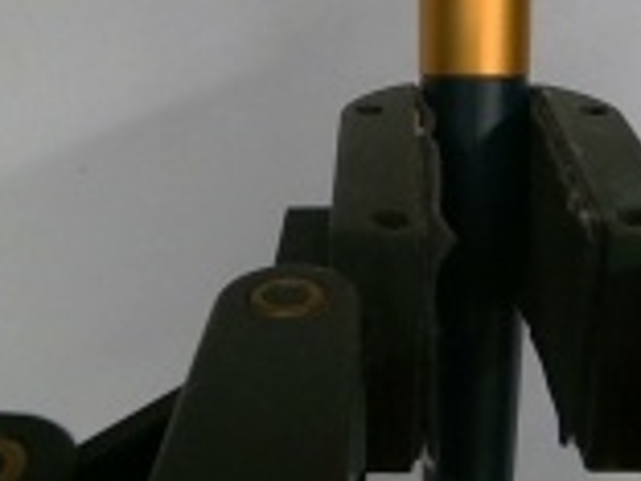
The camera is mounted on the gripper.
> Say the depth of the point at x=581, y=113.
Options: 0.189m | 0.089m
0.089m
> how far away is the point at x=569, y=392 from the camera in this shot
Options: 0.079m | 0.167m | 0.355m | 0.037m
0.079m
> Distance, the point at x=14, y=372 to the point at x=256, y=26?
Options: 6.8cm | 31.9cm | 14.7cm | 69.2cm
6.8cm
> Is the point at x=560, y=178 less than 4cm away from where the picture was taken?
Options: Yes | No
No
